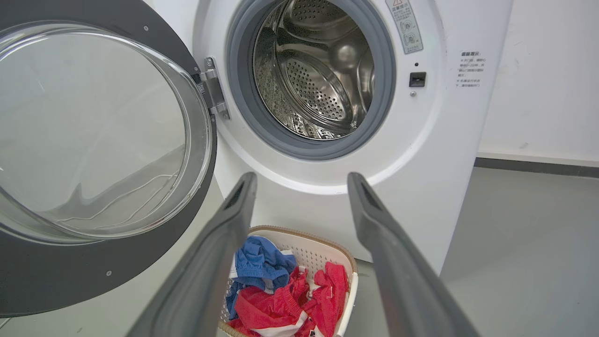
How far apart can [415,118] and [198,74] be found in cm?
42.7

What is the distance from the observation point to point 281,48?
2.663 ft

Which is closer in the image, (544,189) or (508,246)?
(508,246)

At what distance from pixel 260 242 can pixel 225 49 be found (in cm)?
42.7

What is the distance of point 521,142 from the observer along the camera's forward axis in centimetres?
80.7

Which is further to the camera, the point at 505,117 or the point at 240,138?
the point at 505,117

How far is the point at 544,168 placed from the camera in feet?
2.664

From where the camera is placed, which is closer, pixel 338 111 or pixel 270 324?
pixel 270 324

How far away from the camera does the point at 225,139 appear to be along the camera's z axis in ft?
1.937

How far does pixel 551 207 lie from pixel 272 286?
89.5cm

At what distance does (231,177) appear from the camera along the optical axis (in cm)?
64.9

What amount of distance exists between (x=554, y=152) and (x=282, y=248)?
100.7 centimetres

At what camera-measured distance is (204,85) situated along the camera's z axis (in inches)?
19.59

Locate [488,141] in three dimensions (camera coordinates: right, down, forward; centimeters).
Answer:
(72.7, -9.1, 85.3)

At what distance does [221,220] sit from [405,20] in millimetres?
377

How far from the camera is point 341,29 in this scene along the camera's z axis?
0.681 metres

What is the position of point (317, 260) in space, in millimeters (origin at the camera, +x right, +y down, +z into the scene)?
(48, 234, 565)

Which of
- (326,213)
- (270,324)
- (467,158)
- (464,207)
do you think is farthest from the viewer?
(464,207)

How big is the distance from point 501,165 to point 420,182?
72.9 centimetres

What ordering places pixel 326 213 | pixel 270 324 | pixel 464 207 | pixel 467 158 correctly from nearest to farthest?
pixel 467 158, pixel 270 324, pixel 326 213, pixel 464 207

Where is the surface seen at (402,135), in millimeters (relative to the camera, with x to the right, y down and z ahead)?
(186, -54, 408)

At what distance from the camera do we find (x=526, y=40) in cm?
66.9

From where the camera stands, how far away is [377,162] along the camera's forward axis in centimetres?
45.4
